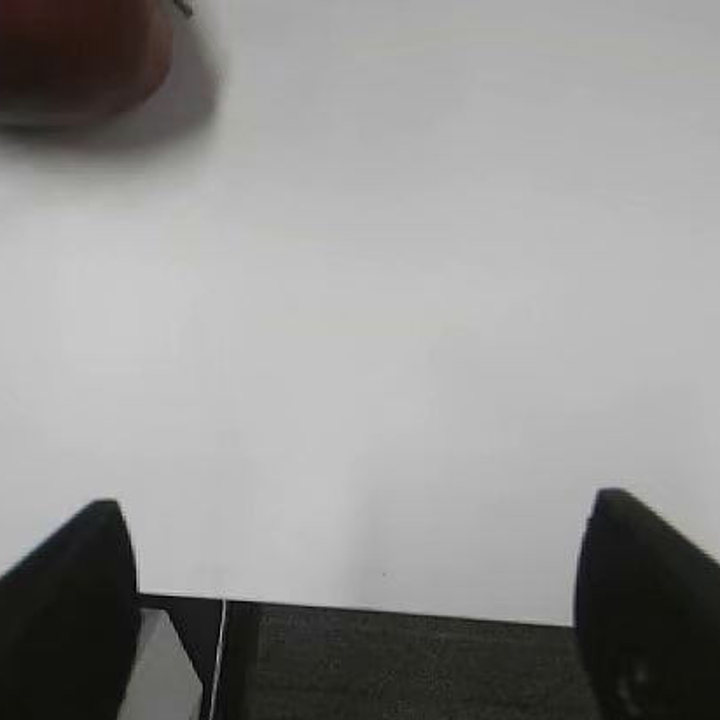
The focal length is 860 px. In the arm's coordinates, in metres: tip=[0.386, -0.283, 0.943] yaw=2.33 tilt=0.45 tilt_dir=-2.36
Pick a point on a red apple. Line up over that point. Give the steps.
Red apple: at (28, 62)
Where the gripper would land: (359, 478)
Offset right in the image ≈ -0.084 m
Offset up in the image ≈ 0.111 m
Image right, in the arm's axes = (cos(yaw), sin(yaw)) = (cos(2.33), sin(2.33)) = (-0.688, 0.725)
Image up, in the arm's axes = (-sin(yaw), cos(yaw)) = (-0.725, -0.688)
Move = offset right * image right + offset up * image up = -0.084 * (-0.688, 0.725) + 0.111 * (-0.725, -0.688) = (-0.023, -0.137) m
New position = tip + move = (0.386, -0.283) + (-0.023, -0.137) = (0.363, -0.420) m
Distance to move = sqrt((-0.023)^2 + (-0.137)^2) = 0.139 m
Lined up before the move (within 0.02 m)? 0.139 >= 0.02, so no
